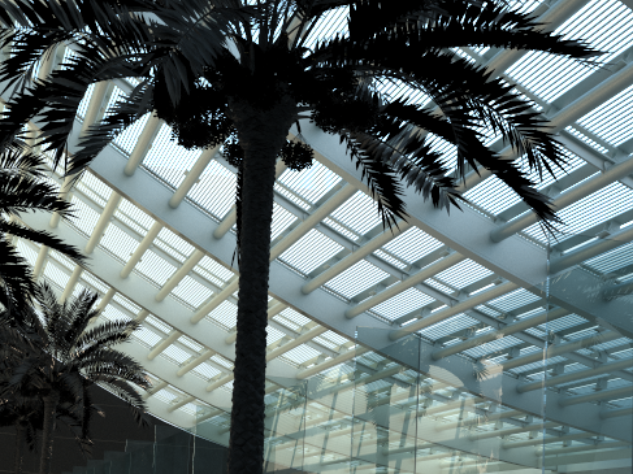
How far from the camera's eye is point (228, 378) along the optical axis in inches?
1186

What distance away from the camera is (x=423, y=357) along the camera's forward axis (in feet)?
27.4

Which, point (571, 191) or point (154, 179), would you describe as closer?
point (571, 191)

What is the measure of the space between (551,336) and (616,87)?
6551 millimetres

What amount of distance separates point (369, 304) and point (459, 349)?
12.5 m

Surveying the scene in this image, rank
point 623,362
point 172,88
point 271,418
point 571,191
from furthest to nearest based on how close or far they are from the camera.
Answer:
point 571,191 → point 271,418 → point 172,88 → point 623,362

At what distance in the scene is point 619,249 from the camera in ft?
19.1

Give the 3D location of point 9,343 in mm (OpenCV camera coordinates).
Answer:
(-7012, 2446, 26007)

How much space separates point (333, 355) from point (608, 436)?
62.5ft

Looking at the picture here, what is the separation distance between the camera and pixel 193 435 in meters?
16.1

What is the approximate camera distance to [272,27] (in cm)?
891

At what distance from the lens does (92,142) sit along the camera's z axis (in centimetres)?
1057

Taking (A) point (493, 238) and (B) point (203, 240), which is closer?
(A) point (493, 238)

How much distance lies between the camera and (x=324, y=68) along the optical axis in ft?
29.5

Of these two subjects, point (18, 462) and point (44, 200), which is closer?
point (44, 200)

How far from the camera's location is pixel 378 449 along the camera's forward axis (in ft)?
26.7

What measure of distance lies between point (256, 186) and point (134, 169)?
11.8 metres

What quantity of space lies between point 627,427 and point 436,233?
33.1 ft

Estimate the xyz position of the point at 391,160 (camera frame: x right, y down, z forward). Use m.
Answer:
(0.70, -0.69, 10.67)

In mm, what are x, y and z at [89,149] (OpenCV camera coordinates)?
(-2070, -770, 10625)

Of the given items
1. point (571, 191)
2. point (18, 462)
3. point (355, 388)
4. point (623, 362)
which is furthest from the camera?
point (18, 462)

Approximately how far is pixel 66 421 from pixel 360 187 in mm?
21307

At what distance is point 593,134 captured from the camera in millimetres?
13142
